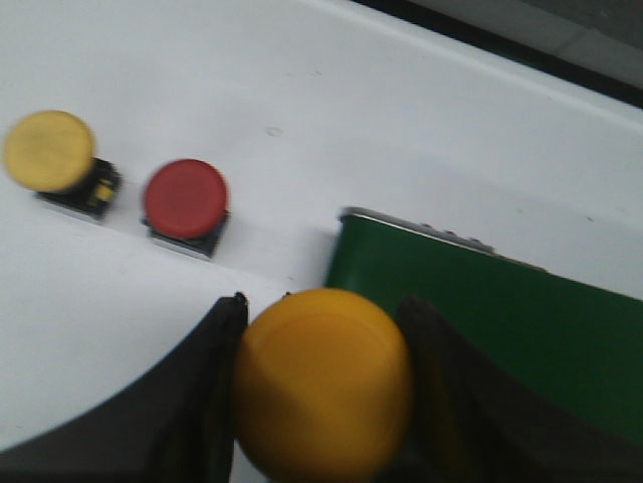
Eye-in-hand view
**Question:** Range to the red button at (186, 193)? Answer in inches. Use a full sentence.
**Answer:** Relative to the camera, the red button at (186, 193) sits at a depth of 8.9 inches.

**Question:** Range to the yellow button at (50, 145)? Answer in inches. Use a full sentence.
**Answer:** Relative to the camera, the yellow button at (50, 145) sits at a depth of 8.6 inches.

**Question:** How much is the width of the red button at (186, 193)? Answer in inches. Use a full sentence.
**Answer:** To fit around the red button at (186, 193), the fingers should spread 1.5 inches.

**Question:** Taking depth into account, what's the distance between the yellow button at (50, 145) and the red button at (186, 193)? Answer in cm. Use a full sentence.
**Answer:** The actual distance between the yellow button at (50, 145) and the red button at (186, 193) is close to 6.2 centimetres.

